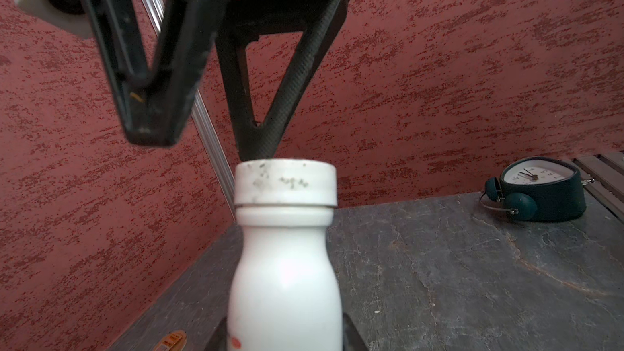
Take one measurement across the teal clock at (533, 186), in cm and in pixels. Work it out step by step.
Actual span ≈ 9.6 cm
Edge pixels: (532, 221), (534, 156)
Span in the image = √((534 - 532)² + (221 - 156)²) = 65 px
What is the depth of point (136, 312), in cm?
53.5
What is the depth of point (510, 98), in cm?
47.6
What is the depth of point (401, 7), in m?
0.491
